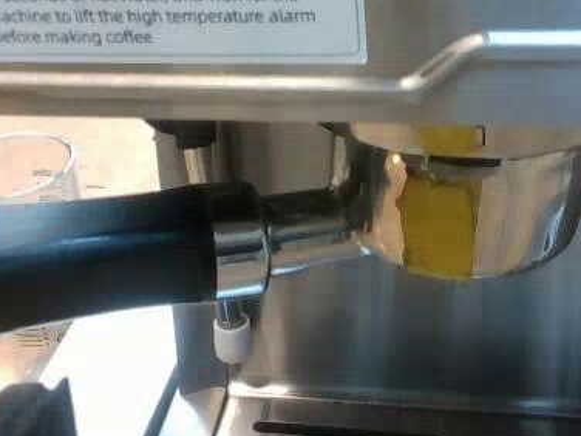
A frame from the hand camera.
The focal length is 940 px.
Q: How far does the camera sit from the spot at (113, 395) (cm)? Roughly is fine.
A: ~36 cm.
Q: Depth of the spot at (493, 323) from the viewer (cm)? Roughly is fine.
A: ~31 cm.
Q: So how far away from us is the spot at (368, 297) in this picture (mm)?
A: ~314 mm.
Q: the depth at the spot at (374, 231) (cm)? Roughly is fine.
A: ~22 cm.
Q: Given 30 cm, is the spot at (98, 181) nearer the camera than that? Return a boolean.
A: False
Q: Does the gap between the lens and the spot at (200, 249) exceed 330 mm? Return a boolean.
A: False
